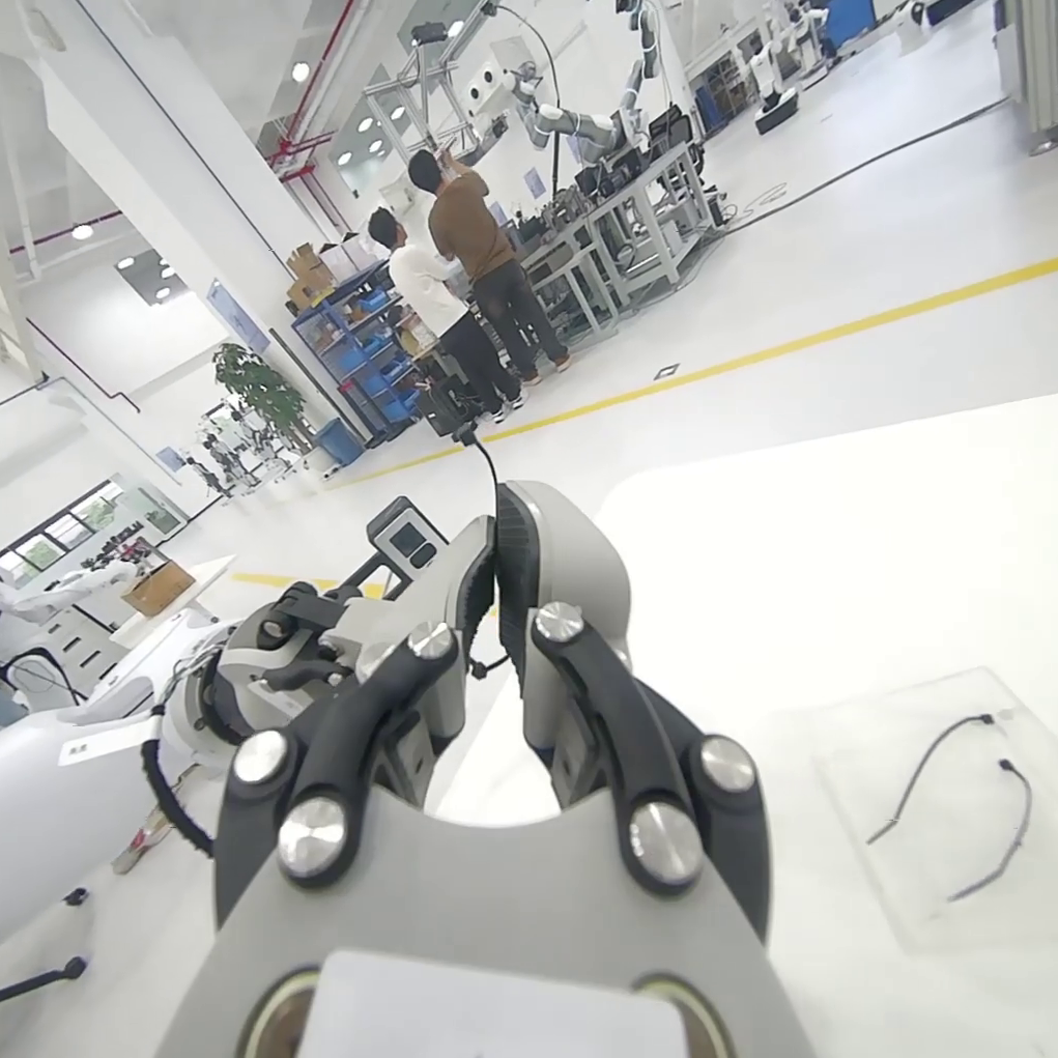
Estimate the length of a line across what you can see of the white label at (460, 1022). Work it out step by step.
True size ≈ 3.6 cm
Edges: (308, 1022), (681, 1022)
Size in pixels = 681 - 308 = 373 px
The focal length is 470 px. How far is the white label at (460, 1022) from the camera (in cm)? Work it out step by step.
Depth = focal length * true size / size in pixels = 470 * 3.6 / 373 = 4.5 cm
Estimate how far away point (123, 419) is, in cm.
577.5
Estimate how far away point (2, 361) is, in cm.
540.4
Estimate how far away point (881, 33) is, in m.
4.468
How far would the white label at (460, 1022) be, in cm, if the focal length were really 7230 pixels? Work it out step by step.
Depth = focal length * true size / size in pixels = 7230 * 3.6 / 373 = 69.8 cm
